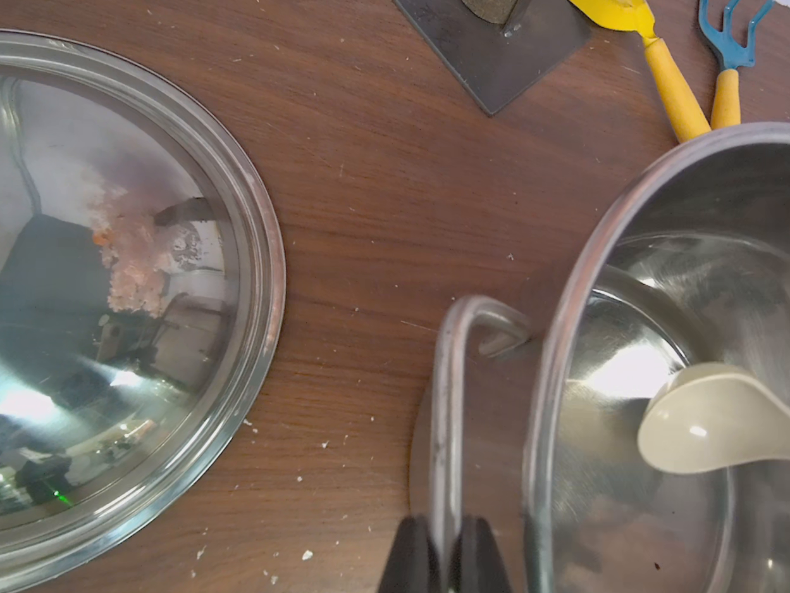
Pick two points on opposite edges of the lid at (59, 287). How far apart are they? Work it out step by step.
True span ≈ 27.1 cm
Opposite edges: (59, 40), (59, 573)
Span in the image = 573 - 40 = 533 px
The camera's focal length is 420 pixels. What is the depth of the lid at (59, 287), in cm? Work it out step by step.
Distance = focal length × true span / span in the image = 420 × 27.1 / 533 = 21.4 cm
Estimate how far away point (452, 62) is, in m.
0.356
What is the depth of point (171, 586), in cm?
20.9
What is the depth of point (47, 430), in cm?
20.6
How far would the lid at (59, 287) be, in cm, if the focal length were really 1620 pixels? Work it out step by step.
Distance = focal length × true span / span in the image = 1620 × 27.1 / 533 = 82.4 cm
